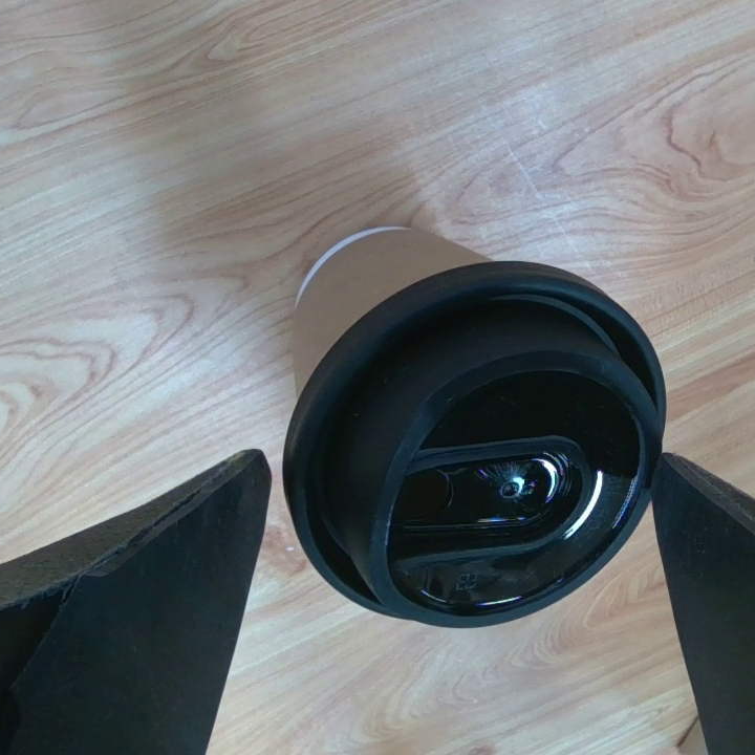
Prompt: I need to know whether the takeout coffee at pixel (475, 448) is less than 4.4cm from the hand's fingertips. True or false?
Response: True.

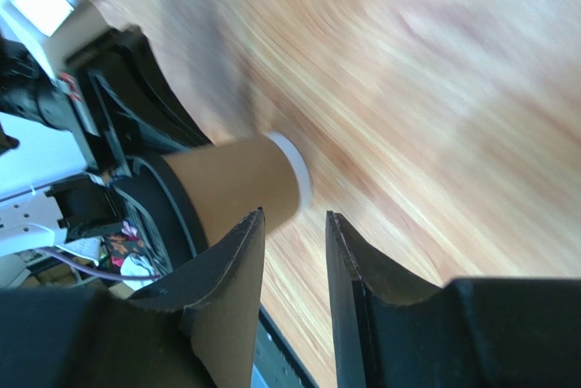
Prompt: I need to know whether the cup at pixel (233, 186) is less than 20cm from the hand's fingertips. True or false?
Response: True.

